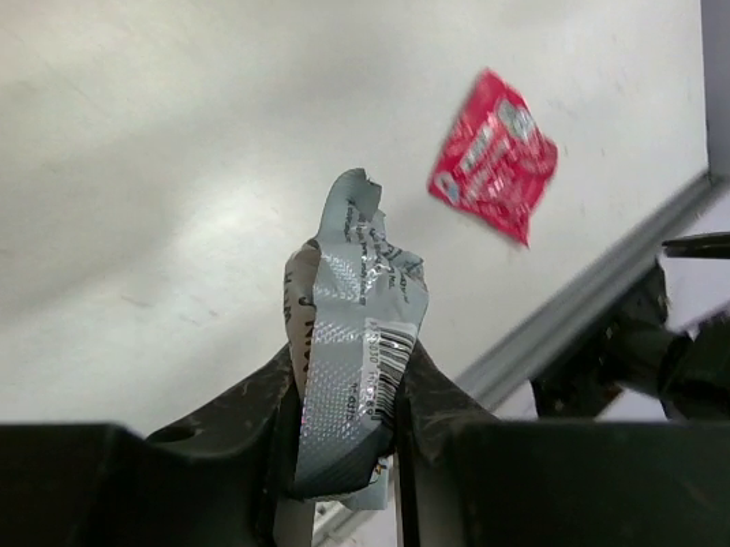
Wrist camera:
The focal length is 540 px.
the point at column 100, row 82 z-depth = 219mm
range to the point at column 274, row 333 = 287mm
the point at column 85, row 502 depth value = 37mm
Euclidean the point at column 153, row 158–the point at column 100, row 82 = 36mm
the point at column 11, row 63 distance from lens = 202mm
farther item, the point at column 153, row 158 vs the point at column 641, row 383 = the point at column 641, row 383
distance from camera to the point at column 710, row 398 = 375mm
